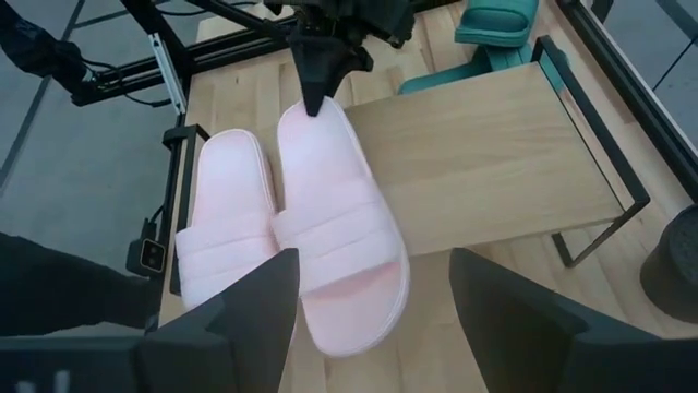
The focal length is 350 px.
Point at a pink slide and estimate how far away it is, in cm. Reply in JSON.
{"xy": [335, 223], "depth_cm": 29.8}
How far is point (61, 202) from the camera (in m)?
1.853
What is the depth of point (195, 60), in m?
0.758
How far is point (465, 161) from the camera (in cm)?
36.8
